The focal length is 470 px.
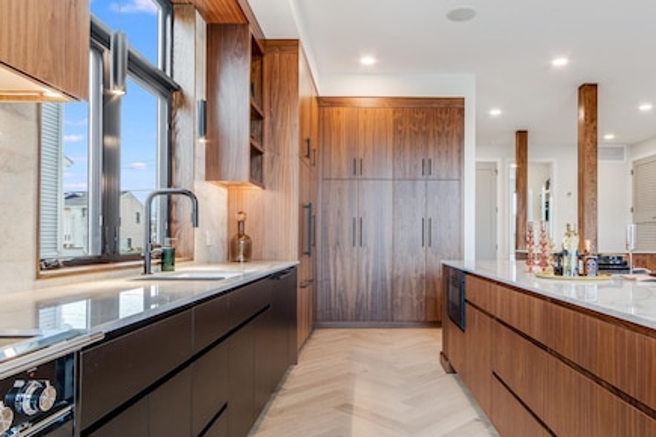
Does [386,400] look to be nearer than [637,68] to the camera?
Yes

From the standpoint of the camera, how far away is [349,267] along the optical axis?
5.30 metres

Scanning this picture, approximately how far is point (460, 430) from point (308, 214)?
8.33ft

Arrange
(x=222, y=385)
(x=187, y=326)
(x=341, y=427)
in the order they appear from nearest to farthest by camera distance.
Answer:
1. (x=187, y=326)
2. (x=222, y=385)
3. (x=341, y=427)

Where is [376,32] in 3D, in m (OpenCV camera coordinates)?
(0.46, -1.70, 4.37)

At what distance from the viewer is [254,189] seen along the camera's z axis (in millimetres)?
3979

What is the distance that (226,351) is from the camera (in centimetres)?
192

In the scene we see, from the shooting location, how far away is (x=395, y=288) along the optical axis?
523 cm

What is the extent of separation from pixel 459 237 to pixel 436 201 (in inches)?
19.3

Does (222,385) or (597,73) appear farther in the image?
(597,73)

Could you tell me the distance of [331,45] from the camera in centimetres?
473

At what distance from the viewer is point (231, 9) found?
11.2 ft

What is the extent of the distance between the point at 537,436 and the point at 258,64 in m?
3.57

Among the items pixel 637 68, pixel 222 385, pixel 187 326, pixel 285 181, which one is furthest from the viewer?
pixel 637 68

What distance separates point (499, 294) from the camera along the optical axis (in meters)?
2.21

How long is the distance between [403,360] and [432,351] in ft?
1.40

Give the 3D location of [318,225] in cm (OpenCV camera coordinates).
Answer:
(-8, 9, 528)

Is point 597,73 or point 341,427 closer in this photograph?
point 341,427

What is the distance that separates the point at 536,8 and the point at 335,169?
2.57 meters

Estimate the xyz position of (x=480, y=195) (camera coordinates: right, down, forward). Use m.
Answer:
(3.12, -0.47, 9.24)

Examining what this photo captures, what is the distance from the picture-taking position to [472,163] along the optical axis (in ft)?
17.3

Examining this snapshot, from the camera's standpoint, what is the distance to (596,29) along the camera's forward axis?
4.01 m

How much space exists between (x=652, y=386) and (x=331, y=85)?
4963mm
